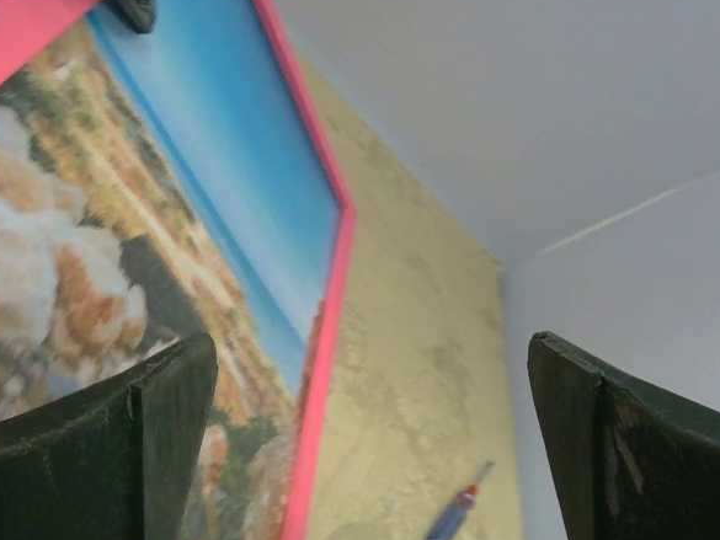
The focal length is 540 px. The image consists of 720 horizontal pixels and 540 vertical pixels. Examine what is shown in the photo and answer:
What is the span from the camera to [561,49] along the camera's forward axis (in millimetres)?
686

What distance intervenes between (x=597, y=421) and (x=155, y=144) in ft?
0.89

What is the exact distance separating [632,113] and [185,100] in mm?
644

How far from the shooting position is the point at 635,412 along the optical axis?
0.09 meters

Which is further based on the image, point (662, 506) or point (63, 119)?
point (63, 119)

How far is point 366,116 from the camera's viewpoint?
784 mm

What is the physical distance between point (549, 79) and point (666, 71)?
5.85 inches

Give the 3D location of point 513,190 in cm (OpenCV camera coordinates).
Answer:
(24.6, -12.8, 85.1)

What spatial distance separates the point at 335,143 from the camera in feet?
2.20

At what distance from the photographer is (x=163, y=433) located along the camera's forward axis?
0.11m

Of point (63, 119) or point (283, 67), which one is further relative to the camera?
point (283, 67)

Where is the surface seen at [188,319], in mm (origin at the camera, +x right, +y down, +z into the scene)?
(-96, 28, 302)

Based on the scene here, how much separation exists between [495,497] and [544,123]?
0.51 meters

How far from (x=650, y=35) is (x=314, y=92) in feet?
1.40

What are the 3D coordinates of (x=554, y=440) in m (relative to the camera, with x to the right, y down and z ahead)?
(0.047, 0.041, 0.126)

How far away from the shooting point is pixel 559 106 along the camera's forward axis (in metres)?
0.74

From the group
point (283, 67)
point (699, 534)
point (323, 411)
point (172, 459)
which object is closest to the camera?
point (699, 534)

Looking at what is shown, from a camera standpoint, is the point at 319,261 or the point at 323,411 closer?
the point at 323,411

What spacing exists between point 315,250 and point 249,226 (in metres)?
0.12

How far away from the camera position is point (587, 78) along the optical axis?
27.89 inches

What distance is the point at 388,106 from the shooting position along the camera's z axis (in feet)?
2.53

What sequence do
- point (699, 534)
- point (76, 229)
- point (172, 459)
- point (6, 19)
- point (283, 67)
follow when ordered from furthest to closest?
point (283, 67) > point (76, 229) > point (6, 19) > point (172, 459) > point (699, 534)

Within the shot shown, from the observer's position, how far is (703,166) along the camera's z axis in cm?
78.1
